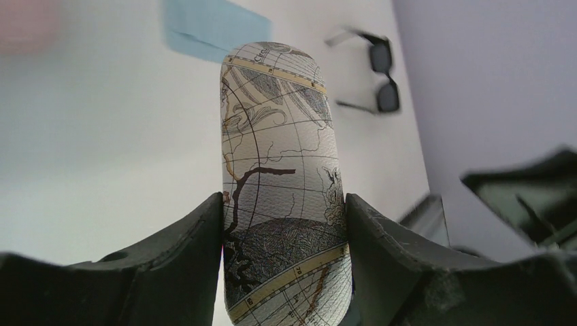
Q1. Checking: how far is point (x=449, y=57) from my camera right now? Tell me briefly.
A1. The camera sees point (x=449, y=57) at a depth of 0.69 m.

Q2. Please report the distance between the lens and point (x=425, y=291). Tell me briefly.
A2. Point (x=425, y=291) is at a depth of 0.06 m.

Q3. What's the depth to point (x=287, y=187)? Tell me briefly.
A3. The estimated depth of point (x=287, y=187) from the camera is 0.14 m.

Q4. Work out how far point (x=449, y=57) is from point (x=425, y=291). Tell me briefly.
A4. Measured in 3D, the distance from point (x=449, y=57) to point (x=425, y=291) is 0.77 m.

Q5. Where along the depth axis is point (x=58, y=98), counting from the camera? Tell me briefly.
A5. From the lens, point (x=58, y=98) is about 0.21 m away.

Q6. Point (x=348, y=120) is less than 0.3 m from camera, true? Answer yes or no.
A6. no

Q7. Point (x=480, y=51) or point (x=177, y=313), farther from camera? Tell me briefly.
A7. From the camera's viewpoint, the farther of point (x=480, y=51) and point (x=177, y=313) is point (x=480, y=51).

